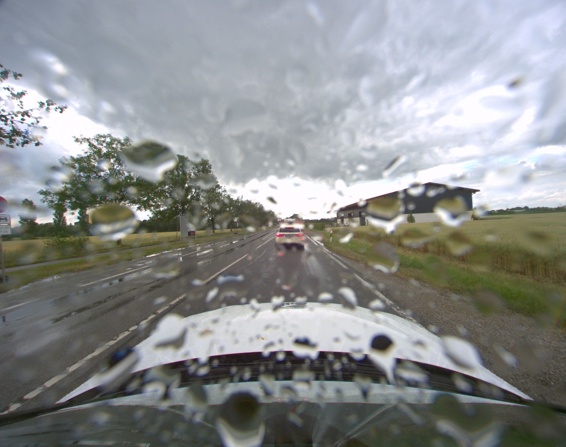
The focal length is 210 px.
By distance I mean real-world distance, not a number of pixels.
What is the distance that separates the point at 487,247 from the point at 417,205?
5251 centimetres

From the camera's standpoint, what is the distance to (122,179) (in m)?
19.6

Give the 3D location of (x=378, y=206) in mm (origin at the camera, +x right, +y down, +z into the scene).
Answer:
(24989, -4152, 57624)

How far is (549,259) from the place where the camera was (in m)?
5.99

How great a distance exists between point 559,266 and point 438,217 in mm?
56653

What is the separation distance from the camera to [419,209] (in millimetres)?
53098

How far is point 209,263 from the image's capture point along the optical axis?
28.0 ft

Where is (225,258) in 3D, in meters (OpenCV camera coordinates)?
(-2.82, 1.66, 9.67)

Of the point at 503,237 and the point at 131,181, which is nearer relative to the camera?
the point at 503,237

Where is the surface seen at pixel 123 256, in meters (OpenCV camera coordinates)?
(-10.85, 2.24, 14.02)

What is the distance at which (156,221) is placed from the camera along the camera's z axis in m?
31.5

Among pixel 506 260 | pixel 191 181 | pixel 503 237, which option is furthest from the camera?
pixel 191 181

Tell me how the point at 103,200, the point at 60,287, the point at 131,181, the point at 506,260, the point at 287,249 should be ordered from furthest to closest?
the point at 103,200, the point at 131,181, the point at 287,249, the point at 506,260, the point at 60,287

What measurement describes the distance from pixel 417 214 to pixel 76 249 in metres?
61.7

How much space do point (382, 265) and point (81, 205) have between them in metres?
25.6

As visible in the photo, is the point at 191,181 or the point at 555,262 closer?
the point at 555,262

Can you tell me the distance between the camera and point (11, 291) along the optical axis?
22.3 ft

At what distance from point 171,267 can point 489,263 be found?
38.3 ft

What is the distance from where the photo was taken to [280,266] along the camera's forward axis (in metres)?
7.47

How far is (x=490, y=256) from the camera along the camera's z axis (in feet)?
24.9

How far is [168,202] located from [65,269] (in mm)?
24503

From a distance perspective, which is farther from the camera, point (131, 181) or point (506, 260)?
point (131, 181)

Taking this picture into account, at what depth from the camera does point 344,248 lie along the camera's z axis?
11.2 m
